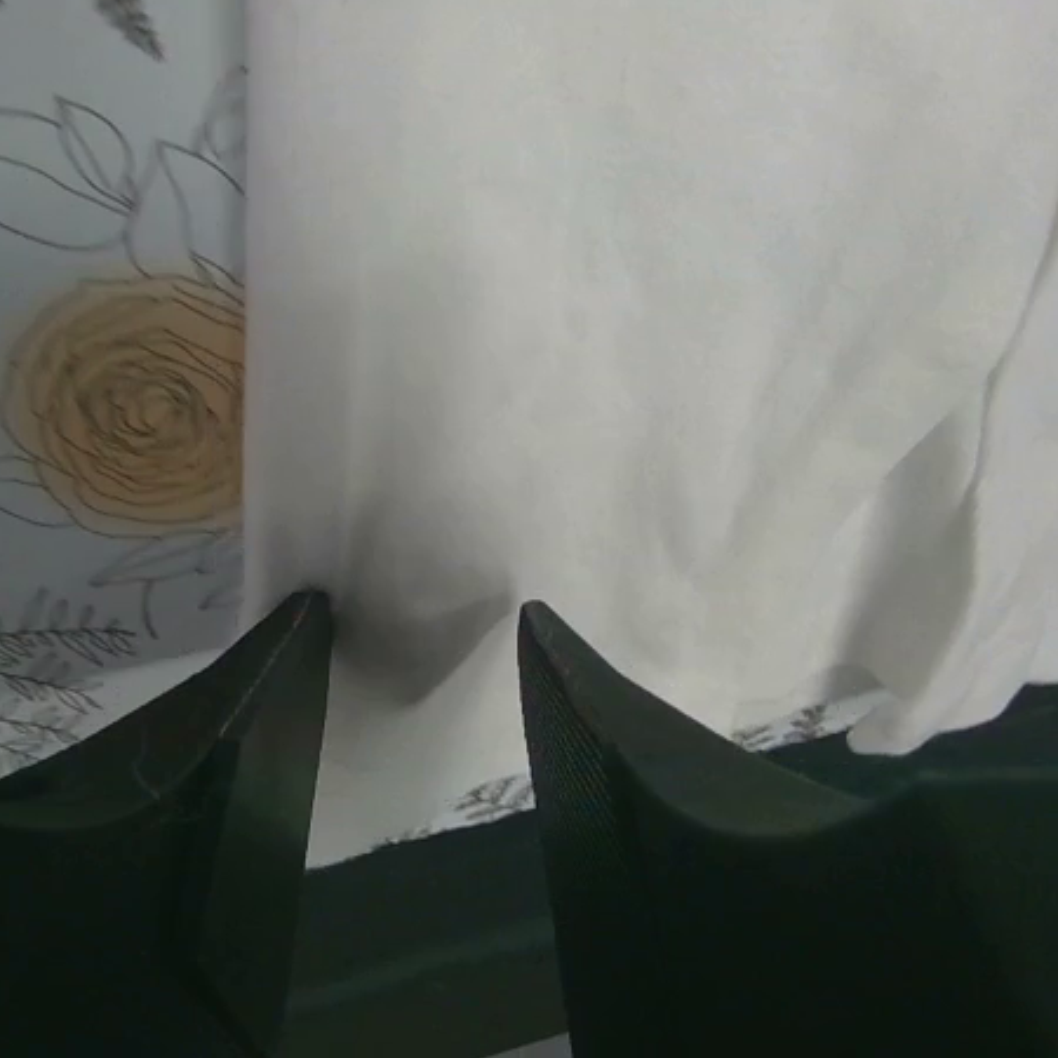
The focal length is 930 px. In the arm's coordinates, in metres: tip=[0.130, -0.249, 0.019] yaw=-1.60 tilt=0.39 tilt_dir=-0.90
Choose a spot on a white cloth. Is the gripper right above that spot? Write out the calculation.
White cloth: pixel (720, 285)
Going straight down, the gripper lands at: (410, 608)
Offset right in the picture ~ 0.047 m
Offset up in the picture ~ 0.050 m
Picture right, in the arm's axes = (cos(yaw), sin(yaw)) = (cos(-1.60), sin(-1.60)) = (-0.029, -1.000)
Picture up, in the arm's axes = (-sin(yaw), cos(yaw)) = (1.000, -0.029)
Move = offset right * picture right + offset up * picture up = 0.047 * (-0.029, -1.000) + 0.050 * (1.000, -0.029) = (0.049, -0.048) m
Goal = tip + move = (0.130, -0.249) + (0.049, -0.048) = (0.179, -0.297) m
Distance to move = sqrt(0.049**2 + (-0.048)**2) = 0.069 m
Lined up (within 0.02 m)? 0.069 >= 0.02, so no
